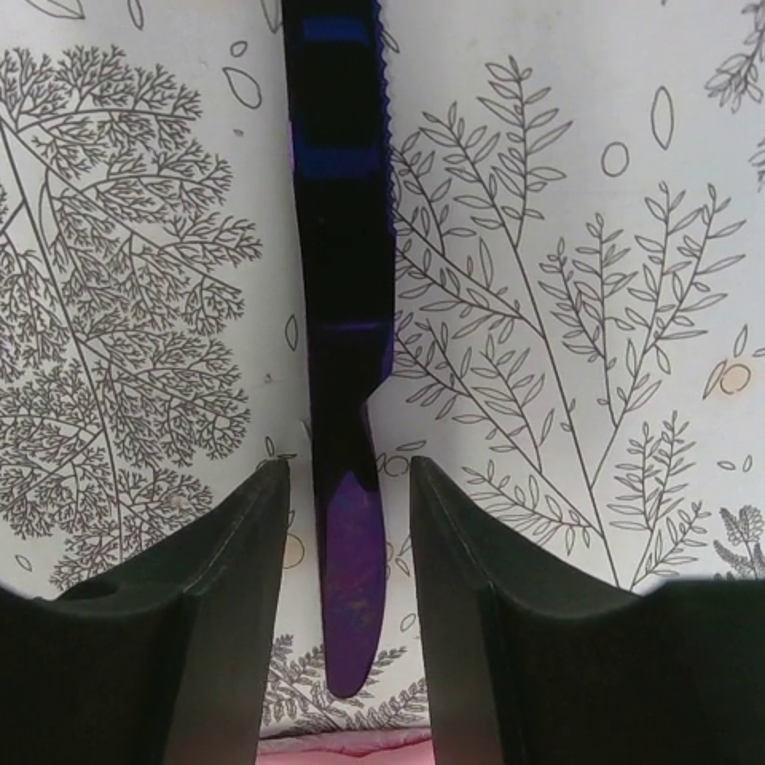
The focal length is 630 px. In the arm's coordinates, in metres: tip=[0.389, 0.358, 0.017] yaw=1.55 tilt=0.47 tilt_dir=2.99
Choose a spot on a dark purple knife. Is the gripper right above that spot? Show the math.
Dark purple knife: at (332, 35)
Going straight down, the gripper lands at: (346, 469)
Offset right in the image: about -0.002 m
Offset up in the image: about 0.091 m
Image right, in the arm's axes = (cos(yaw), sin(yaw)) = (cos(1.55), sin(1.55)) = (0.021, 1.000)
Image up, in the arm's axes = (-sin(yaw), cos(yaw)) = (-1.000, 0.021)
Move = offset right * image right + offset up * image up = -0.002 * (0.021, 1.000) + 0.091 * (-1.000, 0.021) = (-0.091, 0.000) m
Target = tip + move = (0.389, 0.358) + (-0.091, 0.000) = (0.298, 0.358) m
Distance to move = sqrt((-0.091)^2 + 0.000^2) = 0.091 m
Lined up (within 0.02 m)? 0.091 >= 0.02, so no
